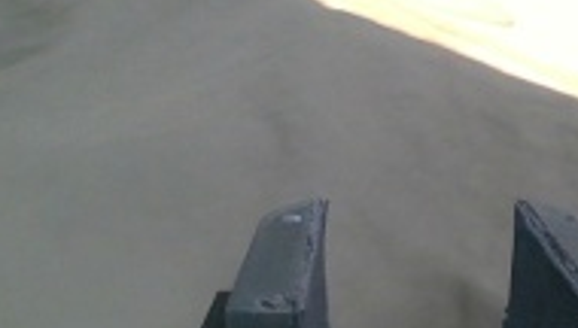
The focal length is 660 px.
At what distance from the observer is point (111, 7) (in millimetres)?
206

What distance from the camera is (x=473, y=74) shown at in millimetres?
165

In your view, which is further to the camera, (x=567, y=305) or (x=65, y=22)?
(x=65, y=22)

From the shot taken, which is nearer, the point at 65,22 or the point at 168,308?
the point at 168,308

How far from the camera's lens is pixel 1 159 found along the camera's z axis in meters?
0.175

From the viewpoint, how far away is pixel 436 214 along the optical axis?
0.450 feet

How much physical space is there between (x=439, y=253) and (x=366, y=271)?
0.050ft

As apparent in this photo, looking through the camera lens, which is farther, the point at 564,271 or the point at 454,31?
the point at 454,31

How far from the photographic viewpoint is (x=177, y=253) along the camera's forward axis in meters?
0.144

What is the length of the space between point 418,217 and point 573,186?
0.034m

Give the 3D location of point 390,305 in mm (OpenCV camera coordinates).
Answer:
(19, 26, 119)

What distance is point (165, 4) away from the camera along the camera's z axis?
0.677ft

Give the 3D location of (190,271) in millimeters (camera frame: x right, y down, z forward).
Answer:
(-20, 23, 139)

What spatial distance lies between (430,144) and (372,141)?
0.046 feet

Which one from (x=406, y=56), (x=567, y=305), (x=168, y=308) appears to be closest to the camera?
(x=567, y=305)

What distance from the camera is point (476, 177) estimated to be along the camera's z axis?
143 mm

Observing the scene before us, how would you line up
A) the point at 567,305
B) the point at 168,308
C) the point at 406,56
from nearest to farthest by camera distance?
the point at 567,305 < the point at 168,308 < the point at 406,56

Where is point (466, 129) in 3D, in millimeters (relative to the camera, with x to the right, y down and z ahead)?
(43, -8, 156)

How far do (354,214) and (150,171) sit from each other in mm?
54

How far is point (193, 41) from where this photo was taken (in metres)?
0.195

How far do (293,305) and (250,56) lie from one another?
4.89 inches

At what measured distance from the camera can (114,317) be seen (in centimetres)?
13.2

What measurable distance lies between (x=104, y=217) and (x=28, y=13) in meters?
0.081
